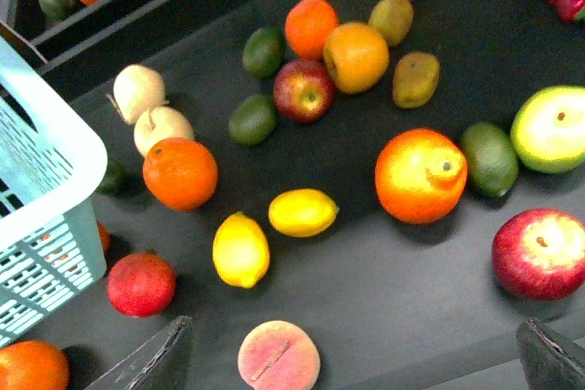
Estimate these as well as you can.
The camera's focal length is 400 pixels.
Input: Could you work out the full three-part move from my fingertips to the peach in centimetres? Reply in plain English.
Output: Using the gripper's own axes, the move from the fingertips to the peach is 4.6 centimeters to the left, 20.9 centimeters down and 19.1 centimeters forward.
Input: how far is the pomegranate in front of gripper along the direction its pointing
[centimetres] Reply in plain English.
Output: The forward offset of the pomegranate from the gripper's fingertips along the tool axis is 29.3 centimeters.
